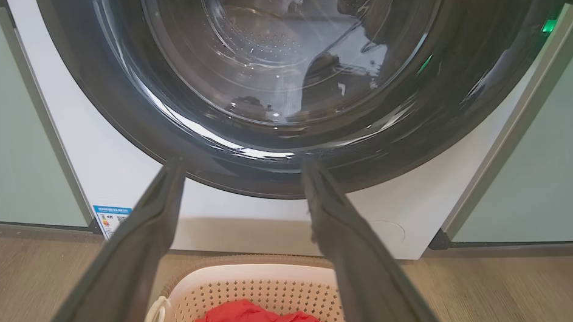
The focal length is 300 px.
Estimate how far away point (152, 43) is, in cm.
35.0
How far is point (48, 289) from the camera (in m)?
0.54
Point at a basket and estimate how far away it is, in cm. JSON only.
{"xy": [241, 284], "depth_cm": 45.4}
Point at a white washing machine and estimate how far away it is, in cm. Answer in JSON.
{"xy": [109, 169], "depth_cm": 45.6}
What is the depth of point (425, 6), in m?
0.30
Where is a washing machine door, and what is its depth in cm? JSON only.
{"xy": [109, 71], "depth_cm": 33.7}
